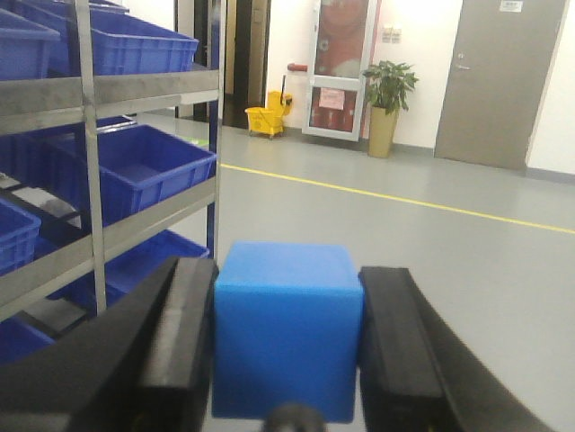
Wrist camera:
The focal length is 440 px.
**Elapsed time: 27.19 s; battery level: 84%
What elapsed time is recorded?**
The recorded elapsed time is 27.19 s.

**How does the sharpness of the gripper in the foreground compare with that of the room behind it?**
The gripper is blurrier

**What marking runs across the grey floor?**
A yellow line

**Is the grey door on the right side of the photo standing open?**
No, the grey door is closed.

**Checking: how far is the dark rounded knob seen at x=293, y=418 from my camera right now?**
It's roughly 8.0 centimeters from the lens.

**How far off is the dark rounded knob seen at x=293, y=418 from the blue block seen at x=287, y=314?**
2.3 centimeters or so.

